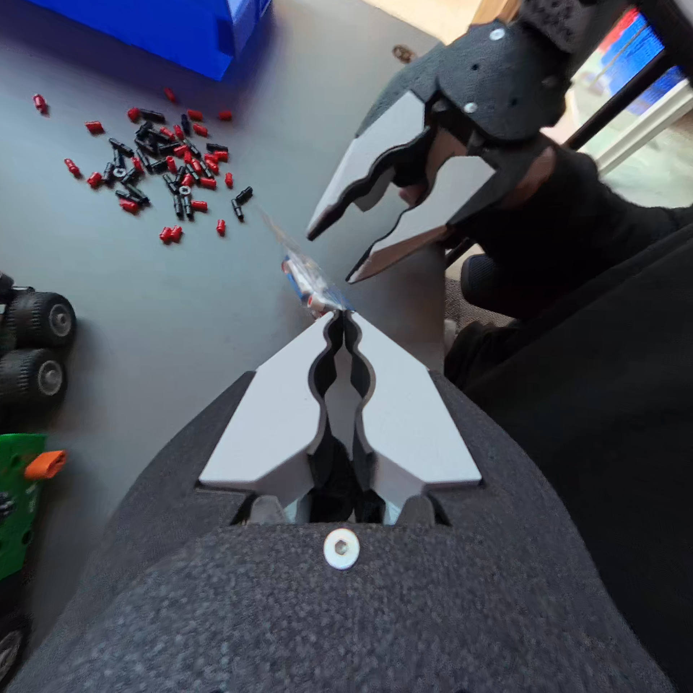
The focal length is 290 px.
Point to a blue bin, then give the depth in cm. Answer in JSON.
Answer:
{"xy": [168, 26], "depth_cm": 22.8}

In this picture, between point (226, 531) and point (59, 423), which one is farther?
point (59, 423)

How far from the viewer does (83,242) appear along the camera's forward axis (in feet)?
0.62

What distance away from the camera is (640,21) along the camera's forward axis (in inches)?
84.90

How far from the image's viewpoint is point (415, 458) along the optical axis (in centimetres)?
6.9

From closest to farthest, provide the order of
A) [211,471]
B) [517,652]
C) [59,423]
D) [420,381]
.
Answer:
[517,652], [211,471], [420,381], [59,423]

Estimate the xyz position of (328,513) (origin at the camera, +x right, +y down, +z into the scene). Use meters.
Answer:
(-0.011, 0.106, 0.185)

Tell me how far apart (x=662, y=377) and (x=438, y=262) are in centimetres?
17.3

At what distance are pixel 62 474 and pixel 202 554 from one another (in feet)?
0.54

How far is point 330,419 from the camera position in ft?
0.65

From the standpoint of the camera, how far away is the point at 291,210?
242mm

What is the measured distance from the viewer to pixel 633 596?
0.16 m

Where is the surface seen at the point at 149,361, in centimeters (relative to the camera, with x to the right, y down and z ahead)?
(-12.1, 0.9, 17.9)

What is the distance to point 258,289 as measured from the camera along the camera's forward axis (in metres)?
0.21

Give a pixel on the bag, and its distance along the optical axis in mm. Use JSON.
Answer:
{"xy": [313, 284], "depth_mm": 166}

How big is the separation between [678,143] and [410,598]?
13.167ft

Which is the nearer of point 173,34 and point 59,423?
point 59,423

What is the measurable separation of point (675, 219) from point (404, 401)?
36.0 centimetres

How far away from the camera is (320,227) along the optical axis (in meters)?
0.18
